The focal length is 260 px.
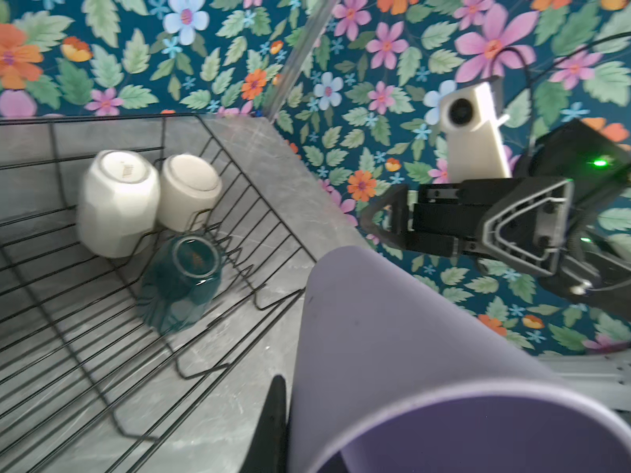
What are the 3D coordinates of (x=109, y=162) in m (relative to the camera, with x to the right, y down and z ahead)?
(-0.217, -0.073, 0.264)

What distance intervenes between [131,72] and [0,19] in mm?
168

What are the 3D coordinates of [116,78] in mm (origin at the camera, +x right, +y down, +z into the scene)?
(-353, -264, 447)

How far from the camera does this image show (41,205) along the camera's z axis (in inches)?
12.79

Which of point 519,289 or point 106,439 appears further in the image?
point 519,289

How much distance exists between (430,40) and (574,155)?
1.624ft

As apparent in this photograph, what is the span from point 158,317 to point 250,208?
298 mm

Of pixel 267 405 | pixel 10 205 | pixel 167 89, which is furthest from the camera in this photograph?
pixel 167 89

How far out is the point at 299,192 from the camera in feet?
2.320

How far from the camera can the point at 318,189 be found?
0.776 m

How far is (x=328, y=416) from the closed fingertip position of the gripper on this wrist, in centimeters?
4.4

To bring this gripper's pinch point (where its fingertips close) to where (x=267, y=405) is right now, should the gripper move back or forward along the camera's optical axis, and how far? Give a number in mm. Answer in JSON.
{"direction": "back", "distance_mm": 18}

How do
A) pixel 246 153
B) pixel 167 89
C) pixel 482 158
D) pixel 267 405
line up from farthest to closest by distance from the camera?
pixel 246 153
pixel 167 89
pixel 482 158
pixel 267 405

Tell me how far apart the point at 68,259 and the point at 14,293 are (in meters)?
0.058

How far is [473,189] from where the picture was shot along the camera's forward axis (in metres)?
0.236

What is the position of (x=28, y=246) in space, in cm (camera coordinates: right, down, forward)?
(-34.4, 1.1, 29.3)

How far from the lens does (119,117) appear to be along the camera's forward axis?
361 millimetres

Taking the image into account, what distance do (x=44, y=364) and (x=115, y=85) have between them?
43.8 centimetres

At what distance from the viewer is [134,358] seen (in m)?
0.301

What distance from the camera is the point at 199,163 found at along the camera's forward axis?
15.49 inches

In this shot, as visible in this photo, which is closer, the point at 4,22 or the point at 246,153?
the point at 4,22

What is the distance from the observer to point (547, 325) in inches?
26.26

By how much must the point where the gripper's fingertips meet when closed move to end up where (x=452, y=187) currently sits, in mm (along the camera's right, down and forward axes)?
(134, -94, 164)

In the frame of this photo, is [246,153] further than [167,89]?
Yes

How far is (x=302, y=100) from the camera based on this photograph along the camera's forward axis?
0.785 meters

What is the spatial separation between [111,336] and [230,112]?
1.974 ft

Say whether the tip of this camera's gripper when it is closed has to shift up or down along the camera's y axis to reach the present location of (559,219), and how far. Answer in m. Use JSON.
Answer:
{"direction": "up", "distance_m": 0.062}
